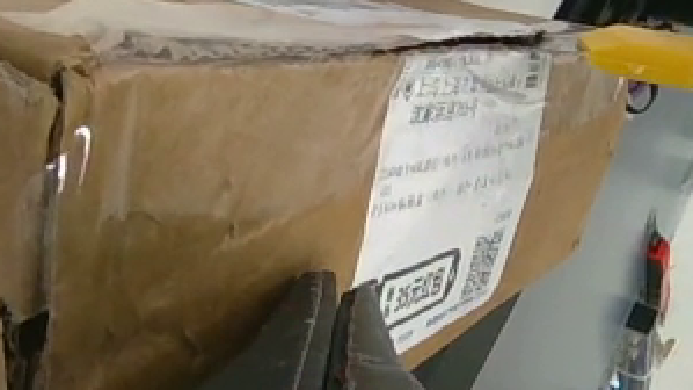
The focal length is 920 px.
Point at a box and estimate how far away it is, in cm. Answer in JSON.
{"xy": [5, 198], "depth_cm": 9.4}
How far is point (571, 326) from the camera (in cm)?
69.2
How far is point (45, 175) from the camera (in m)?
0.092
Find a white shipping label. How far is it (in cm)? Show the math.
Location: (457, 149)
Opposite edges: (422, 337), (477, 52)
Span in pixels = √((477 - 422)² + (337 - 52)²) = 290 px
Actual span ≈ 6.1 cm
Distance = focal length × actual span / span in pixels = 920 × 6.1 / 290 = 19.4 cm
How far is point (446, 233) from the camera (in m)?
0.187
